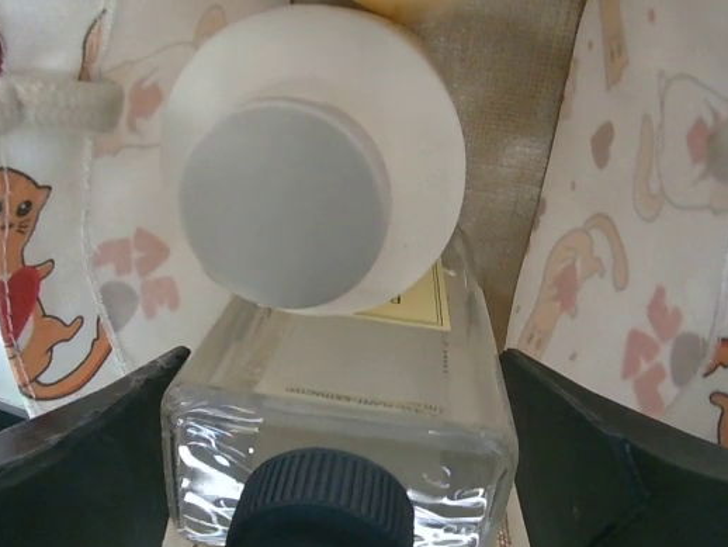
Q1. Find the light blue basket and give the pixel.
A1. not visible

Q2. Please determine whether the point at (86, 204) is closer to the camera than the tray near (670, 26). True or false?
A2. no tray in view

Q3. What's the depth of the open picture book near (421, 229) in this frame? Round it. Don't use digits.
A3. not in this picture

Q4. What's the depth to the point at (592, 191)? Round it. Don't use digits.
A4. eight inches

